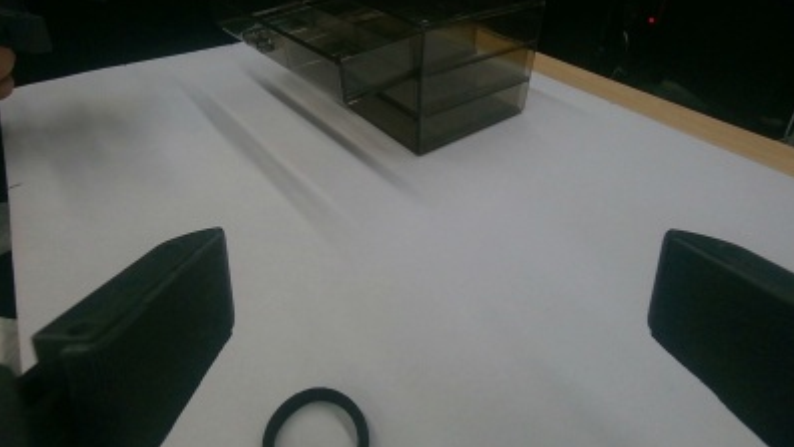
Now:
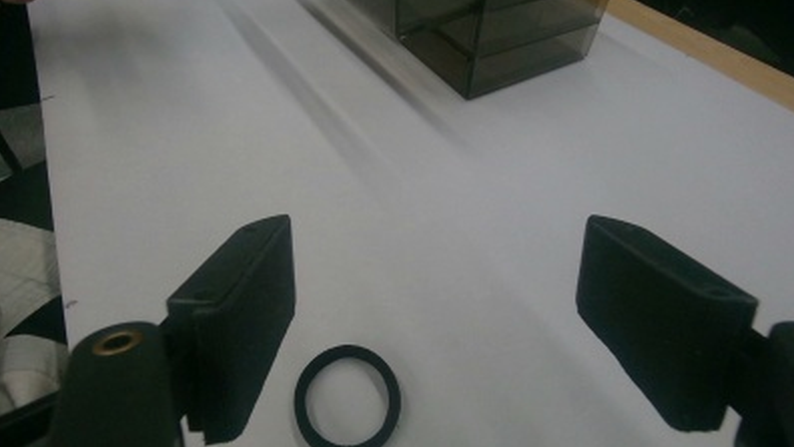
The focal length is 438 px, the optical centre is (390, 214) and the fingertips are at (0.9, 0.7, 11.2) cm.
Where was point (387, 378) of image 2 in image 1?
[355, 418]
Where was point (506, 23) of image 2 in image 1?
[444, 85]
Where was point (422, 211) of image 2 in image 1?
[382, 259]
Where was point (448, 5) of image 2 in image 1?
[389, 72]
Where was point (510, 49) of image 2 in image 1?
[452, 107]
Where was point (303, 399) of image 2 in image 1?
[272, 445]
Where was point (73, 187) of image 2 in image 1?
[38, 265]
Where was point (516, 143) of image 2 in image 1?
[467, 189]
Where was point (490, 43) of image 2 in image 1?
[432, 103]
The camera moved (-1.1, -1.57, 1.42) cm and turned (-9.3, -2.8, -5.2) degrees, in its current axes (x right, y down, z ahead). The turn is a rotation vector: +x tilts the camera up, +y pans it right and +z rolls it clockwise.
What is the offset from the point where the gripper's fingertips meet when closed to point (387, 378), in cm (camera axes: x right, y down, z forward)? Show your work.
In image 1: (355, 418)
Lens distortion: small
Corrected for the turn = (355, 418) rotated by (9.3, 2.8, 5.2) degrees = (364, 334)
Parallax in y = 334 - 378 = -44 px
Pixels from centre = 334 - 214 = 120 px
Depth = (focal length × move down - pixels from centre × move ahead) / parallax = (438 × (-1.57) - 120 × 1.42) / (-44) = (-687.66 - 170.4) / (-44) = -858.06 / (-44) = 19.5 cm
Right of the camera = (x - centre x) × depth / focal length = (387 - 390) × 19.5 / 438 = -0.1 cm
Down from the camera = (y - centre y) × depth / focal length = (378 - 214) × 19.5 / 438 = 7.3 cm
From the fingertips = (right, down, depth) - fingertips = (-0.1, 7.3, 19.5) - (0.9, 0.7, 11.2) = (-1.0, 6.6, 8.3) cm
Would the fingertips close on that exact spot? no
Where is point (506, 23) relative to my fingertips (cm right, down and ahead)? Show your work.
In image 1: (444, 85)
Lens distortion: small
Corrected for the turn = (444, 85) rotated by (9.3, 2.8, 5.2) degrees = (486, 9)
Parallax in x = 486 - 506 = -20 px
Pixels from centre = 486 - 390 = 96 px
Depth = (focal length × move right - pixels from centre × move ahead) / parallax = (438 × (-1.1) - 96 × 1.42) / (-20) = (-481.8 - 136.32) / (-20) = -618.12 / (-20) = 30.9 cm
Right of the camera = (x - centre x) × depth / focal length = (506 - 390) × 30.9 / 438 = 8.2 cm
Down from the camera = (y - centre y) × depth / focal length = (23 - 214) × 30.9 / 438 = -13.5 cm
From the fingertips = (right, down, depth) - fingertips = (8.2, -13.5, 30.9) - (0.9, 0.7, 11.2) = (7.3, -14.2, 19.7) cm
Would the fingertips close on that exact spot? no
